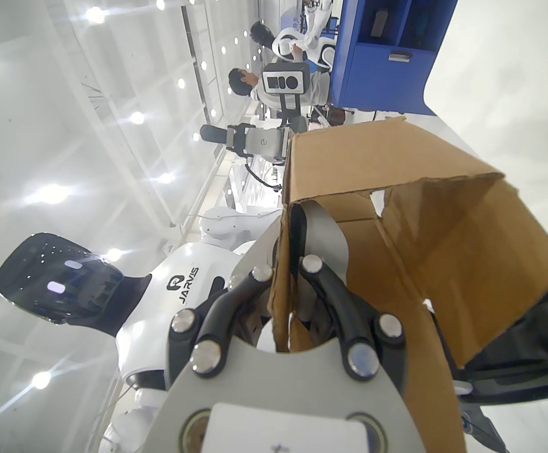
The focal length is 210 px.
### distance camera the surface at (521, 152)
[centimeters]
approximately 29.1 cm

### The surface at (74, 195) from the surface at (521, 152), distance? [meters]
approximately 4.192 m

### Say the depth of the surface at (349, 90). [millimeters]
approximately 1226 mm

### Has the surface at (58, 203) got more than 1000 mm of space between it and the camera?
yes

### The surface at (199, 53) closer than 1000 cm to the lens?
yes

